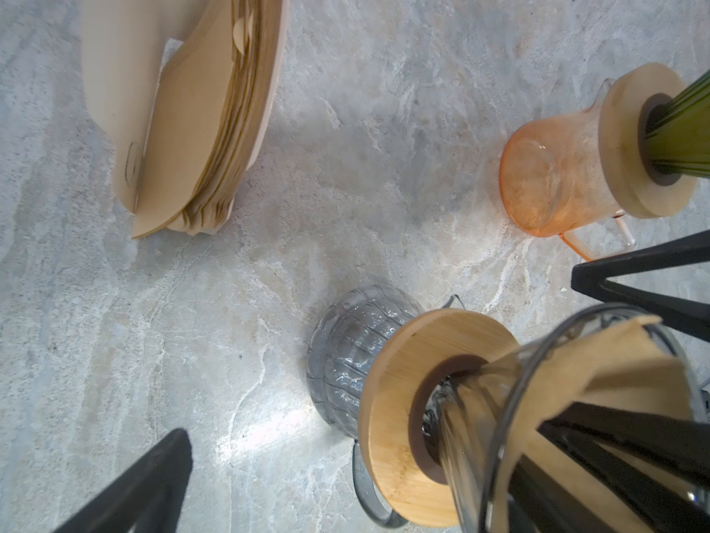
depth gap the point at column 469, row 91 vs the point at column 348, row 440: 48 mm
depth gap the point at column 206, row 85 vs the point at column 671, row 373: 50 mm
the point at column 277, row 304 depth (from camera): 224 mm
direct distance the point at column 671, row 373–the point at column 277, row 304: 202 mm
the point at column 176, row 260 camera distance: 198 mm
